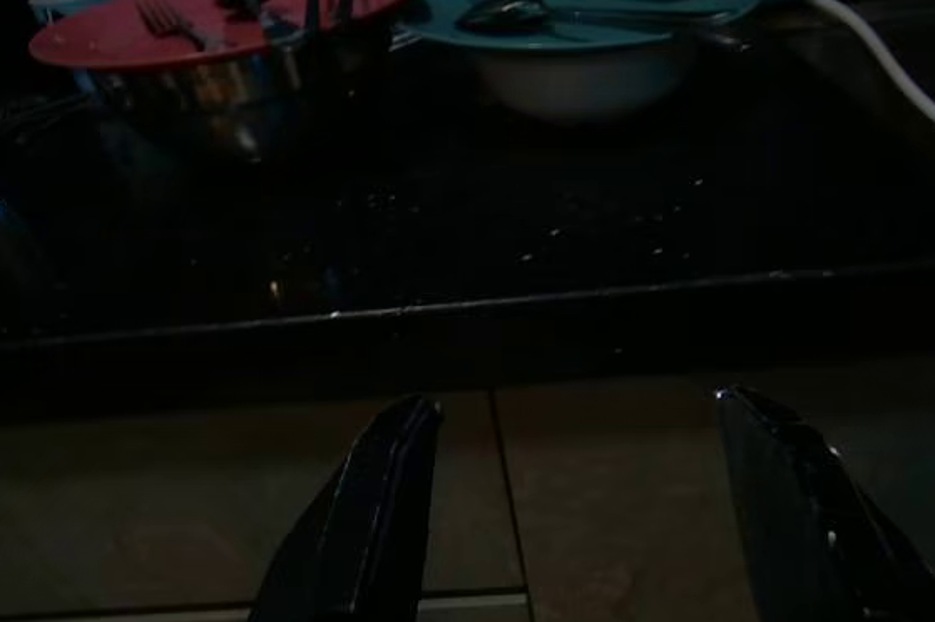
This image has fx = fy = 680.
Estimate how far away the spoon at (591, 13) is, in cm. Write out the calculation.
Actual span ≈ 15.9 cm
Edge pixels: (465, 13), (730, 13)
Apparent span = 730 - 465 = 265 px
Distance = focal length * actual span / apparent span = 680 * 15.9 / 265 = 40.8 cm
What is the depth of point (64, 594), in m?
0.439
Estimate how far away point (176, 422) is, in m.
0.341
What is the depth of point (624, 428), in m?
0.349
